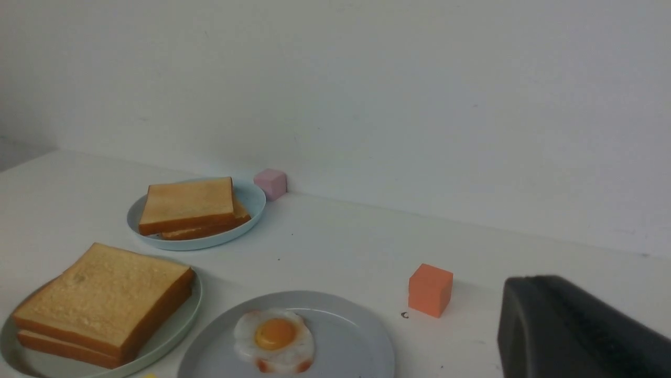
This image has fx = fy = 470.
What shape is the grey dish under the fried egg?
Round and flat
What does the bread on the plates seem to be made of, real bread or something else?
It looks like slices of baked white bread with brown crusts, though it could be imitation food.
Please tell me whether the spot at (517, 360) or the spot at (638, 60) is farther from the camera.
spot at (638, 60)
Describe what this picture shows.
A white table holds two plates of sliced bread, a grey plate with a fried egg, and two small coloured blocks, with a dark object at the lower right edge.
